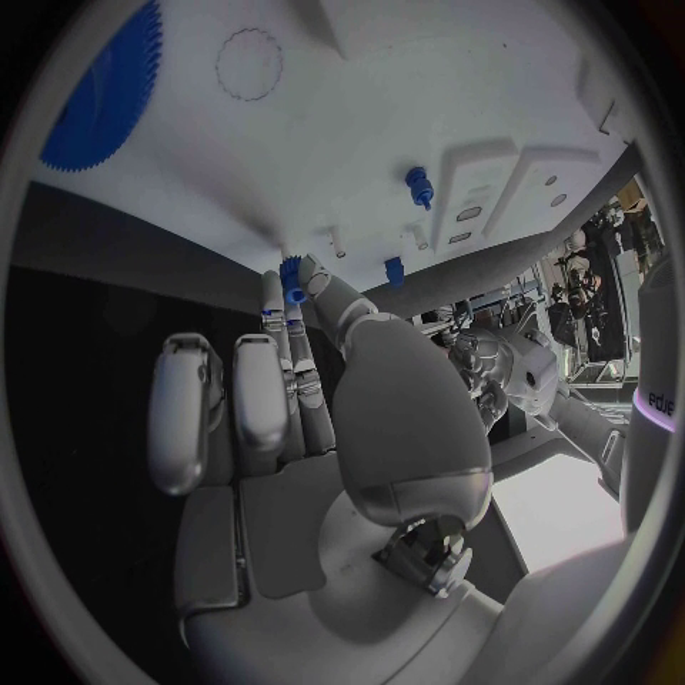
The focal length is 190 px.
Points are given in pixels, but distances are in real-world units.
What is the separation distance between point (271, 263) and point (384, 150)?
0.109 meters

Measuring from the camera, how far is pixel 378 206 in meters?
0.119

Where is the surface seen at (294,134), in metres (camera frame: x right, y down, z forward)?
(-0.019, -0.072, 0.063)

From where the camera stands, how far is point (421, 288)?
0.331 meters

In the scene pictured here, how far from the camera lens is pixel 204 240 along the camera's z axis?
3.92 inches

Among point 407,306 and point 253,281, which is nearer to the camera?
point 253,281

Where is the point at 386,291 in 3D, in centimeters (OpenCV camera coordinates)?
(8.0, -6.5, 30.3)

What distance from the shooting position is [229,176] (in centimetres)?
7.0

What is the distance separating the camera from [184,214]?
0.250ft

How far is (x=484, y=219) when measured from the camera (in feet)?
0.437

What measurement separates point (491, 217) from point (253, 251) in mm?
220

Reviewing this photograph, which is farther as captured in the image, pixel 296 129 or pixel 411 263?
pixel 411 263

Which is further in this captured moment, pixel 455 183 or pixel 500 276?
pixel 500 276

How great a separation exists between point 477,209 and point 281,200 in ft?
0.498

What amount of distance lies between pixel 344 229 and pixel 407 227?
0.057 meters

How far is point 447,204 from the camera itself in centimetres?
11.2

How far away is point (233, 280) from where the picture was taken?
159 mm

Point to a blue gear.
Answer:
[103, 86]
